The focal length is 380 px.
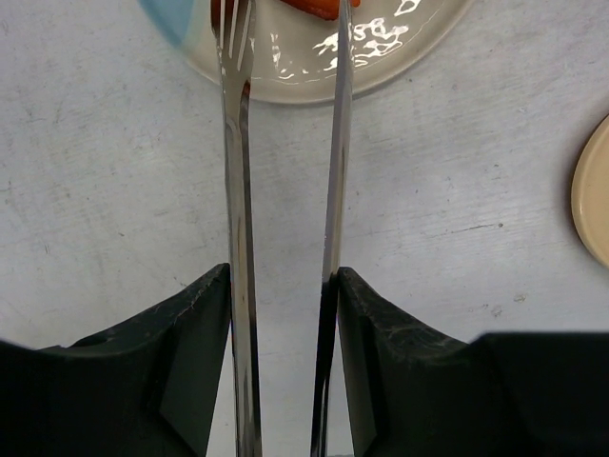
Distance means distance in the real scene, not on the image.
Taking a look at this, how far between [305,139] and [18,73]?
0.200 m

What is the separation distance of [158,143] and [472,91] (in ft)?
0.630

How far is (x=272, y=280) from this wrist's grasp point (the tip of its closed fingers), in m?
0.106

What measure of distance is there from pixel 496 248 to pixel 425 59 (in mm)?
117

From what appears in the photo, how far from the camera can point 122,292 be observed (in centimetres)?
27.9

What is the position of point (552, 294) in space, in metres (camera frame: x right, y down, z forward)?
(0.154, 0.038, 0.224)

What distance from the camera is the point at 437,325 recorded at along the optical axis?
0.242 metres

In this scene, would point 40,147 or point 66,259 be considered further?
point 66,259

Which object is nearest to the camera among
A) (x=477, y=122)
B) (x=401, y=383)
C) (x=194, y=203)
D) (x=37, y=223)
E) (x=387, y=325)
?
(x=401, y=383)

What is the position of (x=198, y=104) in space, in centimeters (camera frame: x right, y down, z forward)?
(-6.2, -8.0, 23.2)

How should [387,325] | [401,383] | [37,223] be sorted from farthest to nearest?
[37,223]
[387,325]
[401,383]

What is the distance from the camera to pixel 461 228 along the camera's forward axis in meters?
0.223

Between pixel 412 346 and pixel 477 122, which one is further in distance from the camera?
pixel 477 122

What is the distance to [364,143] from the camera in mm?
221

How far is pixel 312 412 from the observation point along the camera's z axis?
0.907 feet

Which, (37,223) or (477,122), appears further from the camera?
(37,223)

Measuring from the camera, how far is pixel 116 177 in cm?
25.5

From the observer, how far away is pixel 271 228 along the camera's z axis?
245mm

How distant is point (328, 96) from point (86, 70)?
6.31 inches

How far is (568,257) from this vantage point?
21.6 cm

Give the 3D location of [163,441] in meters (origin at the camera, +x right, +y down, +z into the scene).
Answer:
(-0.028, 0.044, 0.077)

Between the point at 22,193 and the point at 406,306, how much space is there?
0.286 metres

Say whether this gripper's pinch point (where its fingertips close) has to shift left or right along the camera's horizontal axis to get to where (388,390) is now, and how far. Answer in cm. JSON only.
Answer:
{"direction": "right", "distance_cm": 2.1}

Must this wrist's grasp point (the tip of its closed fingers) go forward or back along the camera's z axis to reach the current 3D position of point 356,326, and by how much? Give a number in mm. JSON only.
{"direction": "back", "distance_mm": 54}

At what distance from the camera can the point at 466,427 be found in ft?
0.137

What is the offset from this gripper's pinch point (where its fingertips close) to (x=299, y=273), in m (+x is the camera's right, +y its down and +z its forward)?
(0.007, 0.011, 0.100)
